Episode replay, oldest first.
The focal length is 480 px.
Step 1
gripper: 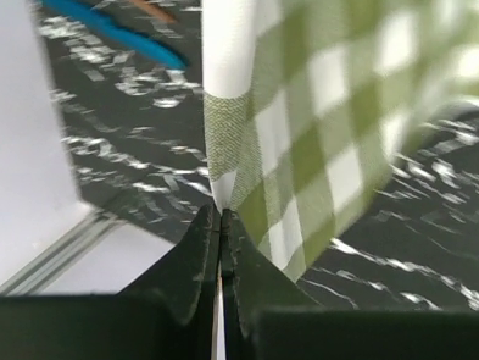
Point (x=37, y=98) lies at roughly 59.3 cm from the camera.
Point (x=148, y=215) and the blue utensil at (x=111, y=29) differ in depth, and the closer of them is the blue utensil at (x=111, y=29).
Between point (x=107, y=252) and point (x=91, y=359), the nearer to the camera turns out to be point (x=91, y=359).
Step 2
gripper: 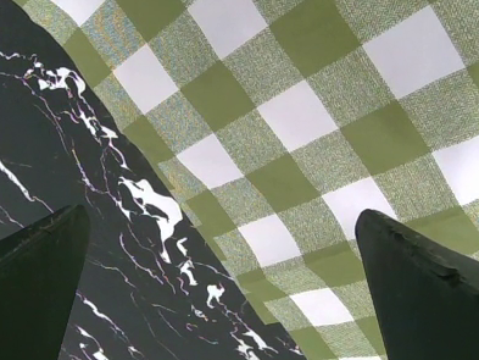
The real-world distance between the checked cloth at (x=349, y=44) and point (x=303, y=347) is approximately 17.3 cm.
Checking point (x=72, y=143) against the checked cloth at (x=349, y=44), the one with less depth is the checked cloth at (x=349, y=44).
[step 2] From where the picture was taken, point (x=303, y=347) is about 26.7 cm away.
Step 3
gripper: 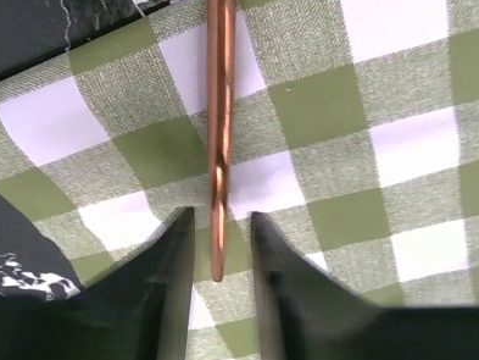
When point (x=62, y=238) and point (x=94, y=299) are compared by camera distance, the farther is point (x=62, y=238).
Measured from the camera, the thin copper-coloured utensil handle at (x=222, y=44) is 12.4 cm away.
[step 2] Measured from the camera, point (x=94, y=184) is 26.6 cm away.
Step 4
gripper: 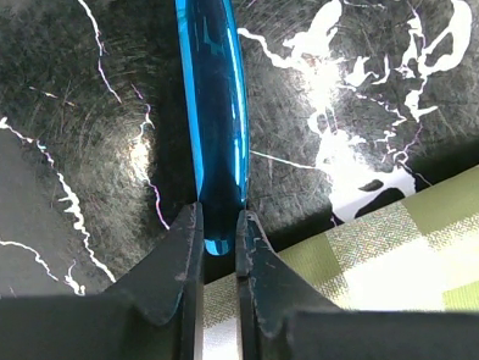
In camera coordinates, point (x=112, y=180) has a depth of 14.9 cm.
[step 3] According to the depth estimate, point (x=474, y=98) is 13.9 cm from the camera.
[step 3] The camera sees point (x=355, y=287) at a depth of 8.7 cm.
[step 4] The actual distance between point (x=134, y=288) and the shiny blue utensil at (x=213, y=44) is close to 7.1 cm.
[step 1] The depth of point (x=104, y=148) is 60.9 cm.
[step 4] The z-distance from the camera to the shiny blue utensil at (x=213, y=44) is 12.6 cm.
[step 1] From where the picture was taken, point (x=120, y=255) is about 70.4 cm away.
